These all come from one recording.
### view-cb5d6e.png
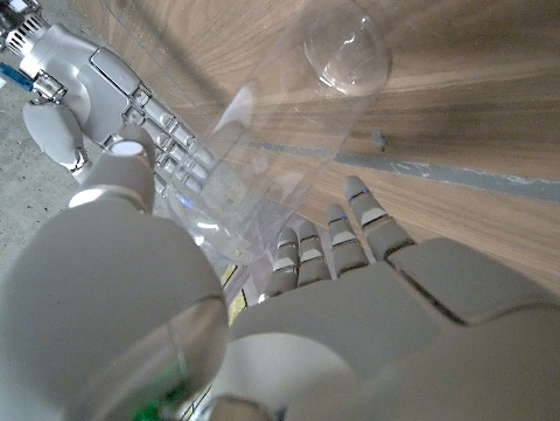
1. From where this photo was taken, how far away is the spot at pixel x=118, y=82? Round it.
29cm
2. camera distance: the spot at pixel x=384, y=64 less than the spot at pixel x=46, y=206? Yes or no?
yes
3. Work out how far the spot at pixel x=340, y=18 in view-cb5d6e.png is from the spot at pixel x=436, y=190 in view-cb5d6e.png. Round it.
15cm
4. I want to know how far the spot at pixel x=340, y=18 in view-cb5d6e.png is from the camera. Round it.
14cm
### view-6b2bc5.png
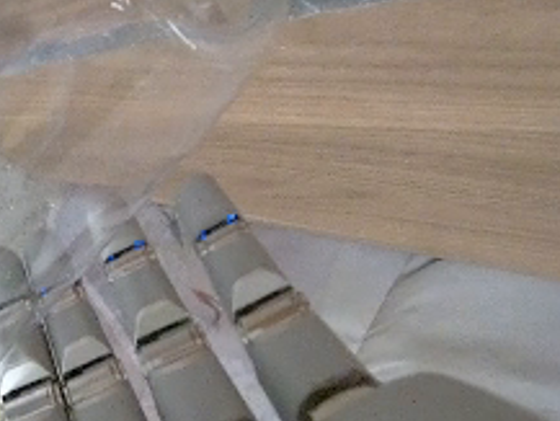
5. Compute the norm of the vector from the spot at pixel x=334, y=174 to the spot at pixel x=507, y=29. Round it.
17cm
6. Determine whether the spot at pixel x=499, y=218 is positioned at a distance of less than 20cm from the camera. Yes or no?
no
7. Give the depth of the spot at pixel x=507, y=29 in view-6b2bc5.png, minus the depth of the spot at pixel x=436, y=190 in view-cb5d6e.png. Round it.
4cm
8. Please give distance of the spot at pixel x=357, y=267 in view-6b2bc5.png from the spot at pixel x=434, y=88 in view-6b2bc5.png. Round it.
23cm
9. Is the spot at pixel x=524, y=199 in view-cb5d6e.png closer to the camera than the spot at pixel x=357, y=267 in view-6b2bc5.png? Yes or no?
yes
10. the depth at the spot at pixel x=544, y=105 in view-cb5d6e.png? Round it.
13cm
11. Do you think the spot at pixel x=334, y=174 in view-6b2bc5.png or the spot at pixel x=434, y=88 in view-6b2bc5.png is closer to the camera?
the spot at pixel x=434, y=88 in view-6b2bc5.png
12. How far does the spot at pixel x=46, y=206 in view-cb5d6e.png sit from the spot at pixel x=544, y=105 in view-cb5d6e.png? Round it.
86cm
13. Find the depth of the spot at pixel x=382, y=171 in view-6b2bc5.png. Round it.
40cm
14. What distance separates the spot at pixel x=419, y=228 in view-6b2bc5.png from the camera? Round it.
45cm
